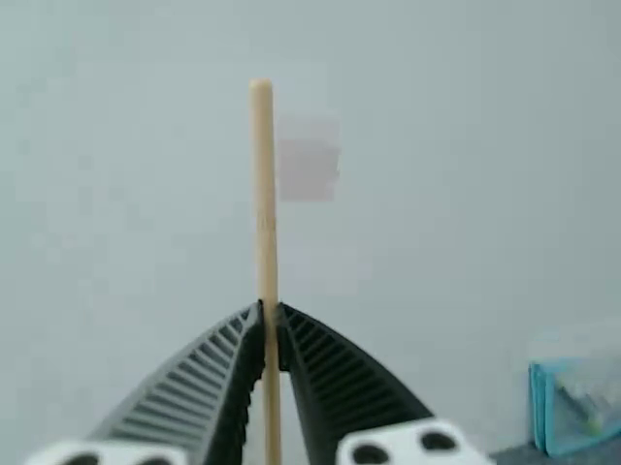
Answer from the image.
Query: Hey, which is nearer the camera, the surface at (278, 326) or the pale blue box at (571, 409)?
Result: the surface at (278, 326)
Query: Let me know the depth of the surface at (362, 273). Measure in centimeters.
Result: 44.2 centimeters
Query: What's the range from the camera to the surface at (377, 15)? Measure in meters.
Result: 0.386 meters
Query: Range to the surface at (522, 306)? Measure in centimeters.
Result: 50.1 centimeters
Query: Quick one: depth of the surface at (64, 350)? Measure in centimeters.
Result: 38.3 centimeters
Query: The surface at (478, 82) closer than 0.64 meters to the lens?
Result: yes
